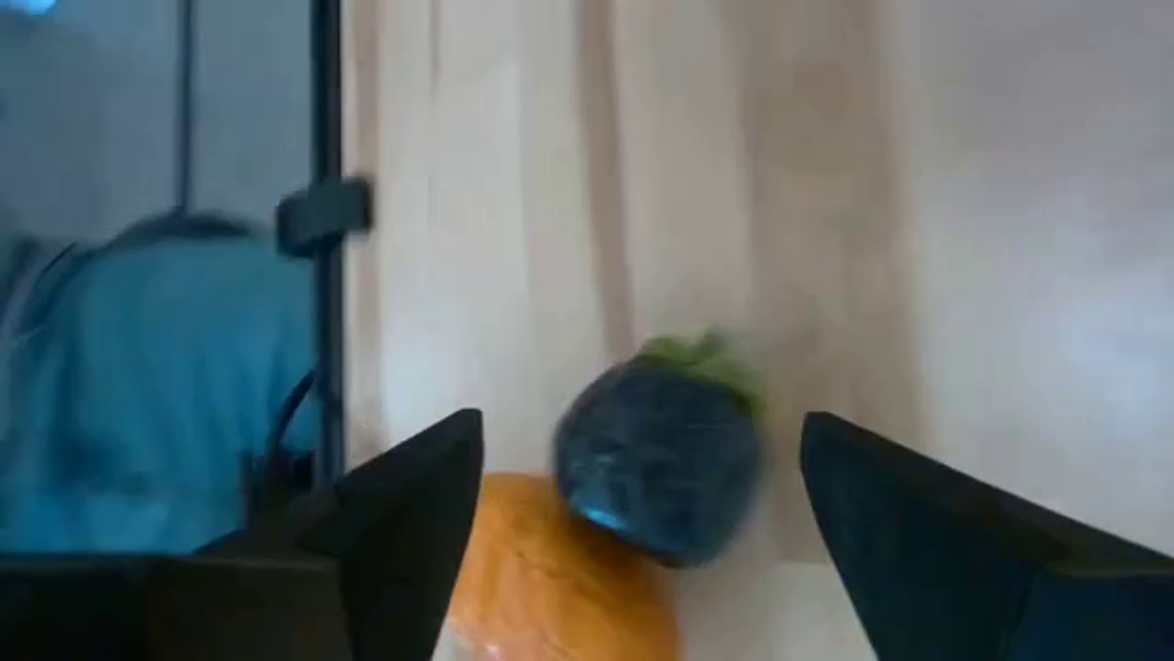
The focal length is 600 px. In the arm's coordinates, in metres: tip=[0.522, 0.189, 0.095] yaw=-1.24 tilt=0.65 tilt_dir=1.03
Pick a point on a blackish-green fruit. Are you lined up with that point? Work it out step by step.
Blackish-green fruit: pixel (655, 458)
Going straight down, the gripper lands at: (710, 427)
Gap right in the picture ~ -0.012 m
Gap up in the picture ~ -0.007 m
Picture right, in the arm's axes = (cos(yaw), sin(yaw)) = (cos(-1.24), sin(-1.24)) = (0.325, -0.946)
Picture up, in the arm's axes = (-sin(yaw), cos(yaw)) = (0.946, 0.325)
Move = gap right * picture right + gap up * picture up = -0.012 * (0.325, -0.946) + (-0.007) * (0.946, 0.325) = (-0.011, 0.009) m
Goal = tip + move = (0.522, 0.189) + (-0.011, 0.009) = (0.511, 0.198) m
Length of the move = sqrt((-0.011)**2 + 0.009**2) = 0.014 m
Lined up (within 0.02 m)? 0.014 < 0.02, so yes
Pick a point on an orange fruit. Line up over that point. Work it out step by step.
Orange fruit: pixel (549, 588)
Going straight down, the gripper lands at: (710, 427)
Gap right in the picture ~ -0.045 m
Gap up in the picture ~ -0.044 m
Picture right, in the arm's axes = (cos(yaw), sin(yaw)) = (cos(-1.24), sin(-1.24)) = (0.325, -0.946)
Picture up, in the arm's axes = (-sin(yaw), cos(yaw)) = (0.946, 0.325)
Move = gap right * picture right + gap up * picture up = -0.045 * (0.325, -0.946) + (-0.044) * (0.946, 0.325) = (-0.056, 0.028) m
Goal = tip + move = (0.522, 0.189) + (-0.056, 0.028) = (0.466, 0.217) m
Length of the move = sqrt((-0.056)**2 + 0.028**2) = 0.063 m
Lined up to begin with (within 0.02 m)? 0.063 >= 0.02, so no
